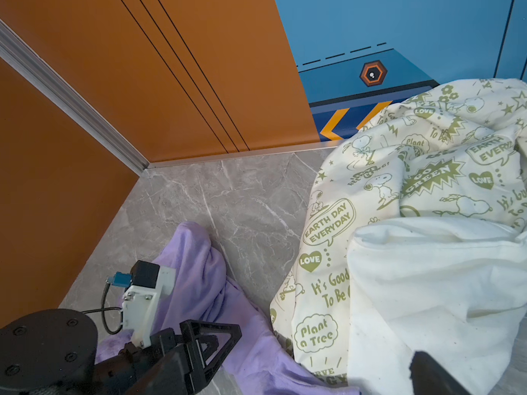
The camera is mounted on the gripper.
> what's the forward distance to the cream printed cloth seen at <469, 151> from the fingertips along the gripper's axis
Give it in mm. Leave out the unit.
242
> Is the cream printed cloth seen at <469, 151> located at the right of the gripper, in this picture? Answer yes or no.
yes
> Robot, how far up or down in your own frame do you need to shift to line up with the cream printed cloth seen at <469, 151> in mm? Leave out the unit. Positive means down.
-17
